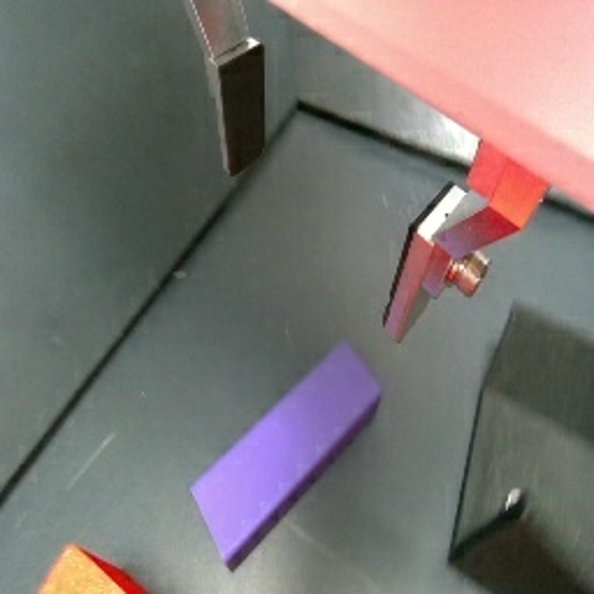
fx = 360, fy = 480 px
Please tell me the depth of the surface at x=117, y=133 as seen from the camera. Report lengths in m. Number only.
0.235
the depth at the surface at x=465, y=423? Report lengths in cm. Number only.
20.6
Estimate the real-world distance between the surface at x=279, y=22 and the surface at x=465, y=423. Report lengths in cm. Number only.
30.0
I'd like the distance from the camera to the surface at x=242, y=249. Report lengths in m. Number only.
0.272
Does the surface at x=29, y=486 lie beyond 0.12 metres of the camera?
Yes.
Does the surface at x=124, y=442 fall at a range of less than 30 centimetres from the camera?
Yes.
